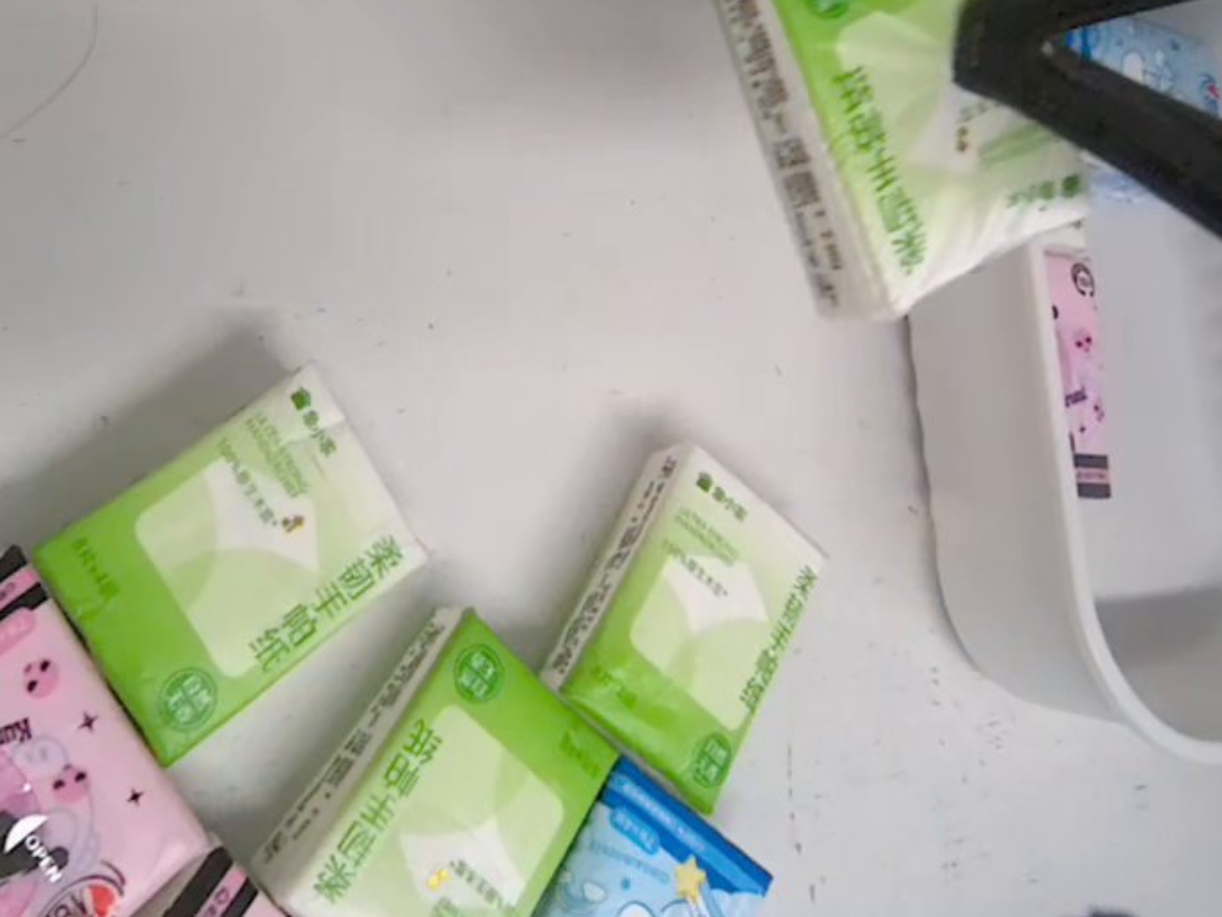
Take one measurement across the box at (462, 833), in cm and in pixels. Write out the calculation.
Actual span ≈ 5.6 cm
Edges: (342, 744), (540, 891)
Apparent span = √((540 - 342)² + (891 - 744)²) = 247 px
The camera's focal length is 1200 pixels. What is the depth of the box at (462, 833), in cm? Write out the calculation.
Distance = focal length × actual span / apparent span = 1200 × 5.6 / 247 = 27.2 cm
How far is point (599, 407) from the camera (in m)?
0.341
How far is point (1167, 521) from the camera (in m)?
0.419
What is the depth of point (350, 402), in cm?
31.2
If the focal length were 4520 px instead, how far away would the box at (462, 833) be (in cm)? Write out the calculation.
Distance = focal length × actual span / apparent span = 4520 × 5.6 / 247 = 102.5 cm
